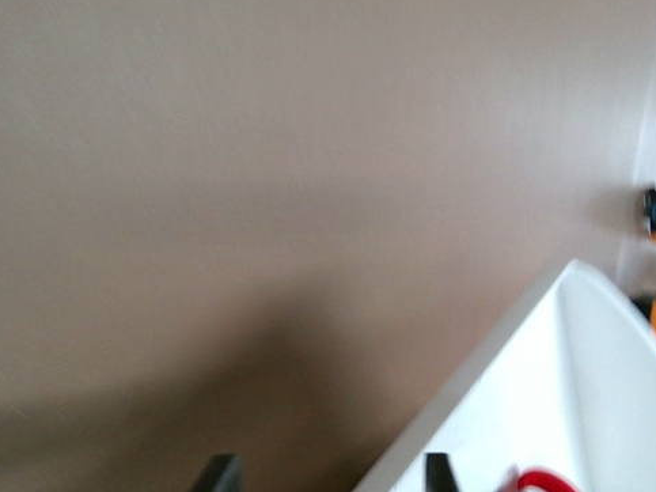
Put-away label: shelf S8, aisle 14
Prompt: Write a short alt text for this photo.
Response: A blurry close view of a plain brownish surface, with part of a white object at the lower right.

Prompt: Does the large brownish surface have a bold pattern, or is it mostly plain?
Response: It is mostly plain, with soft shadows across it.

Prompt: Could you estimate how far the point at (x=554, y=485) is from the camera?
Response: approx. 29.7cm

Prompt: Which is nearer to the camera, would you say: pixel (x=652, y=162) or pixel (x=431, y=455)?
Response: pixel (x=431, y=455)

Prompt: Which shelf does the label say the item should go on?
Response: The label says it should go on shelf S8.

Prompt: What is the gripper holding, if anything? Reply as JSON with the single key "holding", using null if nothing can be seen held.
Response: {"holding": null}

